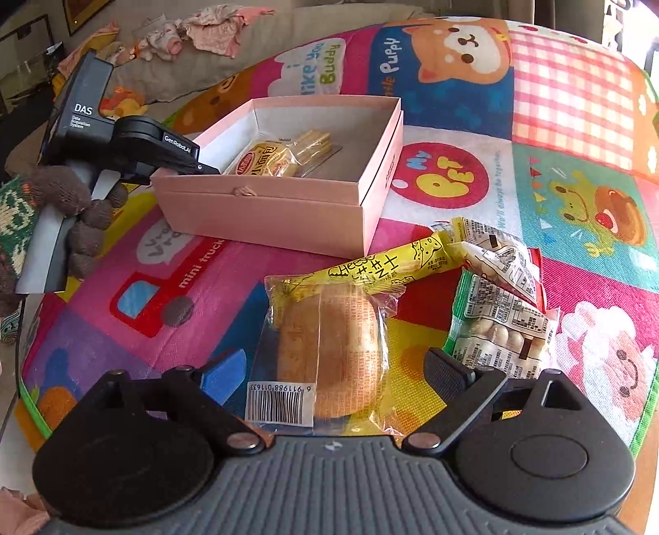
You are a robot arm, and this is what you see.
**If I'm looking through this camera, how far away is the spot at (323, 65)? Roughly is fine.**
38 centimetres.

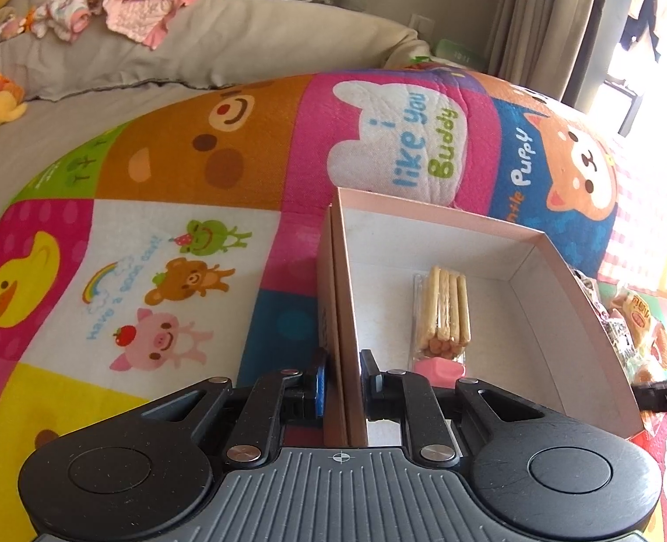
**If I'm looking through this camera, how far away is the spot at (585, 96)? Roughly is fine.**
52 centimetres.

